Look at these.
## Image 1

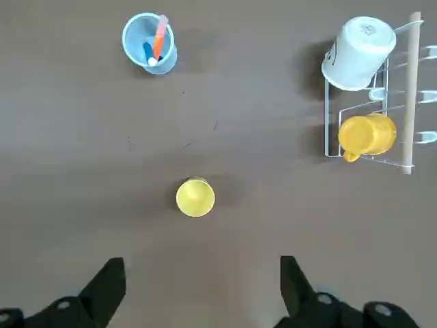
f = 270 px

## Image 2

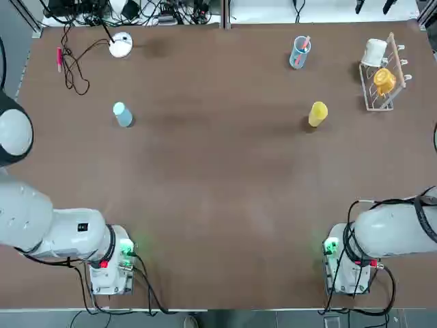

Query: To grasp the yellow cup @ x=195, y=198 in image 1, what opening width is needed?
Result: 7.9 centimetres
